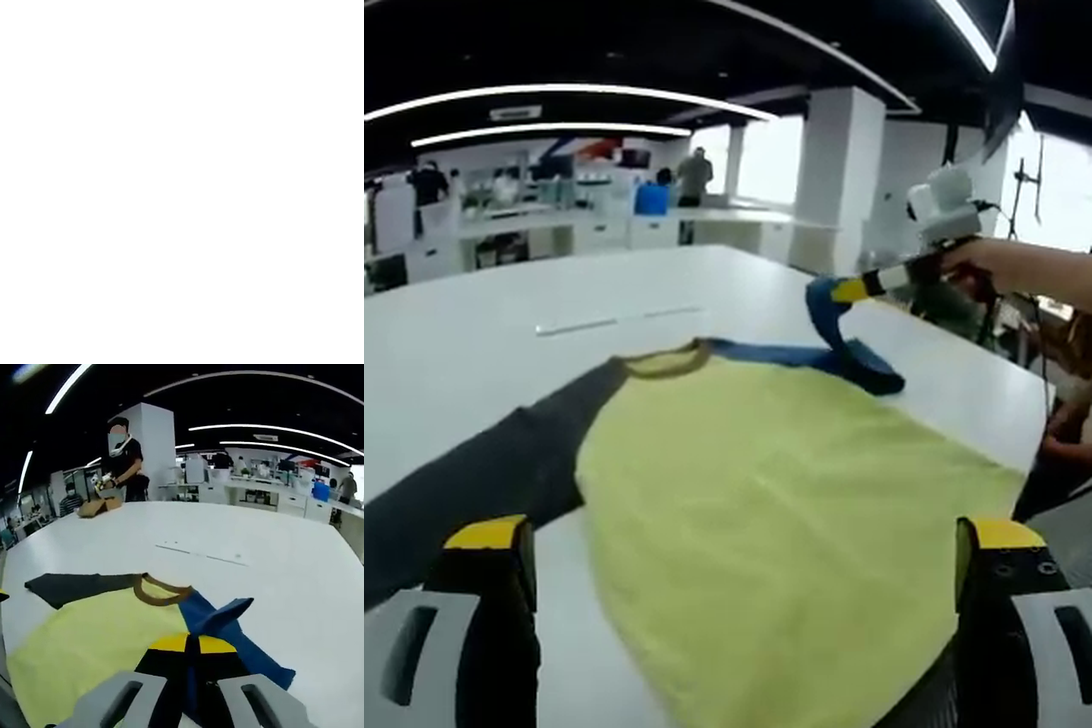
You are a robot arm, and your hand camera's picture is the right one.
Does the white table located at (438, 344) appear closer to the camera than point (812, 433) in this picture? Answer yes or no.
No

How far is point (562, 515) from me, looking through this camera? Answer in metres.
0.235

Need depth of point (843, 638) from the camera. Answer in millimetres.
165

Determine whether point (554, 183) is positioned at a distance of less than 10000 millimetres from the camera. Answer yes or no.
Yes

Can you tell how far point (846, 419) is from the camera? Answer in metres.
0.370

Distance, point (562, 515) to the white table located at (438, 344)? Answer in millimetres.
437

